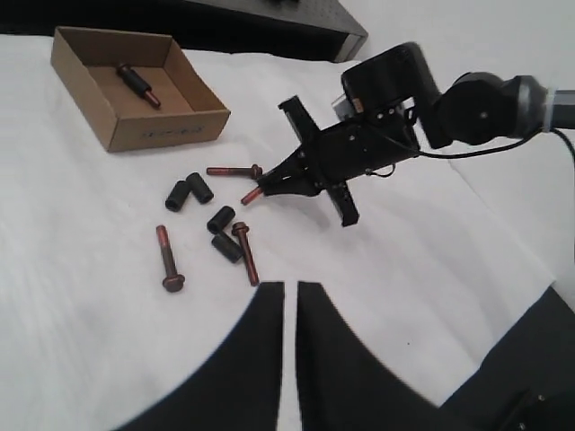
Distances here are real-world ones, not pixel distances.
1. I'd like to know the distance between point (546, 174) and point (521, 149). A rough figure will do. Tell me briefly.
Around 6cm.
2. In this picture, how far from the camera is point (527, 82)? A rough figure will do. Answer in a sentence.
I'd estimate 38cm.
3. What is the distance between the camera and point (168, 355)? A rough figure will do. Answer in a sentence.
I'd estimate 37cm.
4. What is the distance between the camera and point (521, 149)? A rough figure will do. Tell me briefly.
Approximately 79cm.
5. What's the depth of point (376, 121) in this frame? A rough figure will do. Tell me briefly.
42cm from the camera.
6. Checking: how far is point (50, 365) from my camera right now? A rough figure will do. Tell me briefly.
Roughly 32cm from the viewpoint.
